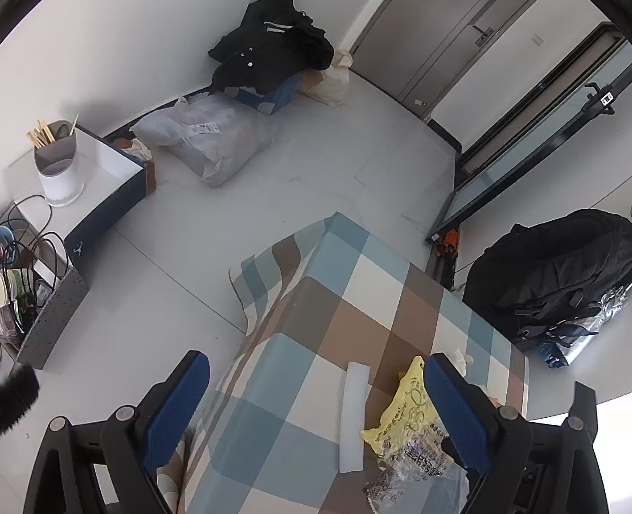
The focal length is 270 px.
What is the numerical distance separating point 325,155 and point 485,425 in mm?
1152

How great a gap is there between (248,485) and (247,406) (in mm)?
66

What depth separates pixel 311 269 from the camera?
265 mm

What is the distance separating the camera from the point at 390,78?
1.901 metres

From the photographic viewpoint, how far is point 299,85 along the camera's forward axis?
1.210 meters

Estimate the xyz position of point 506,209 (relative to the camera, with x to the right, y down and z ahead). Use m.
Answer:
(0.727, -0.200, 0.862)

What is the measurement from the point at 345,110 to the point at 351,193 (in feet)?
2.372

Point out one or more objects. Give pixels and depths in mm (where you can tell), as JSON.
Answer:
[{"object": "yellow wrapper", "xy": [404, 405], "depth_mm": 210}, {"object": "black backpack", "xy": [560, 268]}, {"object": "white strip", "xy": [353, 414], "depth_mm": 206}]

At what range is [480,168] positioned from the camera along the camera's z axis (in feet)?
4.267

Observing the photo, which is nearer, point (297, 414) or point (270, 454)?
point (270, 454)

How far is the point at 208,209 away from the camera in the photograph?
2.448ft

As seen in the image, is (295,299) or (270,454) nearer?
(270,454)

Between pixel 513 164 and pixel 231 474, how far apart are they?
4.185ft

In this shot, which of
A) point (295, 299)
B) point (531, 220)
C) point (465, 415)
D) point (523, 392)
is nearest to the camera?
point (465, 415)

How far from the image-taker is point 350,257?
294 mm

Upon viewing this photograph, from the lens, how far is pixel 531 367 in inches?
16.96

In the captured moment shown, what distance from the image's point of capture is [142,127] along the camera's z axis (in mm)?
621

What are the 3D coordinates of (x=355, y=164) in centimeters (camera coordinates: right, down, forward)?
(17.8, -41.8, 117.8)
